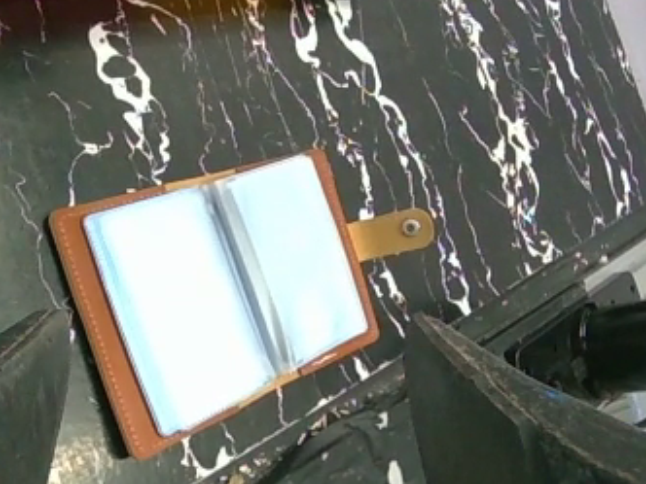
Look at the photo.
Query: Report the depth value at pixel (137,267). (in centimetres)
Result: Approximately 30.9cm.
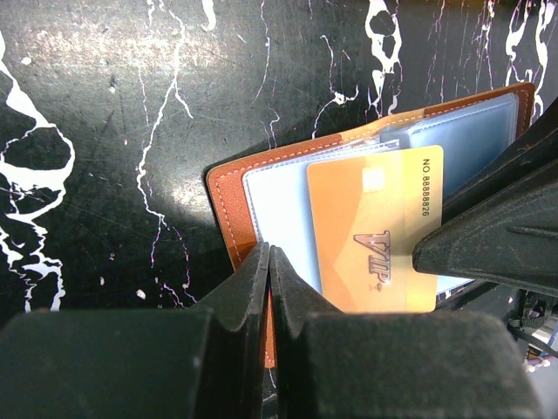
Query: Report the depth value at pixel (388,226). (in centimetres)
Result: Approximately 14.2cm.
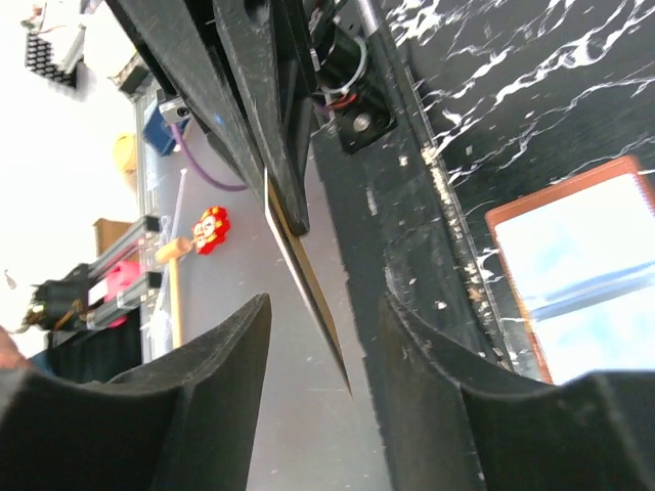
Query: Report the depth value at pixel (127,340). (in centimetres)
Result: Approximately 80.7cm.
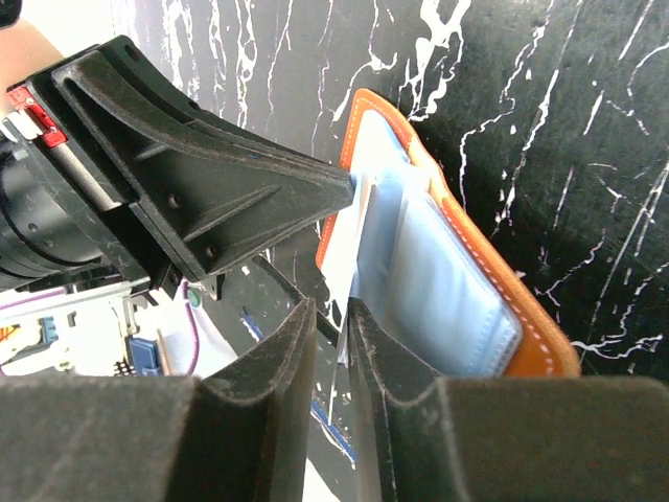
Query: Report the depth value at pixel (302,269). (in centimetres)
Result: Approximately 26.8cm.
